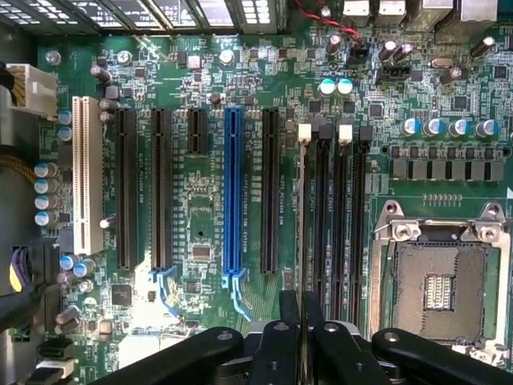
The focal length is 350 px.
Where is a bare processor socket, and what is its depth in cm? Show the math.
Position in the image: (436, 286)
Opposite edges: (372, 273), (507, 274)
Size in the image = √((507 - 372)² + (274 - 273)²) = 135 px
Actual size ≈ 7.5 cm
Depth = focal length × actual size / size in the image = 350 × 7.5 / 135 = 19.4 cm
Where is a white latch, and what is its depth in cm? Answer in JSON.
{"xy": [304, 132], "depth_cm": 17.7}
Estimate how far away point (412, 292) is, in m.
0.20
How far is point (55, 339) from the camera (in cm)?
20.6
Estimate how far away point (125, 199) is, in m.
0.19
